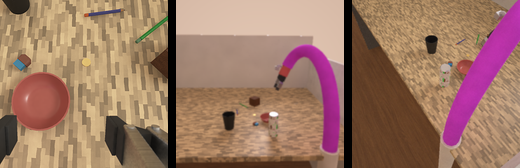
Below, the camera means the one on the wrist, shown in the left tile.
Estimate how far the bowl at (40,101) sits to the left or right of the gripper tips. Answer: 4.5 cm to the left
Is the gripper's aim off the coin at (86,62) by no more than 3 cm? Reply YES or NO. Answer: NO
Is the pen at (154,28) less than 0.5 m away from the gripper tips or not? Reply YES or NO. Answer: YES
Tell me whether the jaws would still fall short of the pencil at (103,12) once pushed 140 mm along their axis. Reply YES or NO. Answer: YES
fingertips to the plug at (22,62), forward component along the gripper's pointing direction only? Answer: 23.6 cm
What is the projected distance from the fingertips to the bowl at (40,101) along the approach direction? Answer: 21.1 cm
